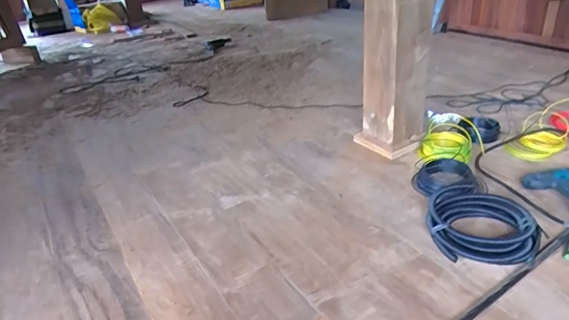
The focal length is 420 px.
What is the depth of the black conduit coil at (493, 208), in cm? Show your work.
Endpoints: (426, 226), (539, 226)
Real size ≈ 32.0 cm
Apparent size = 539 - 426 = 113 px
Depth = focal length · real size / apparent size = 420 · 32.0 / 113 = 118.9 cm
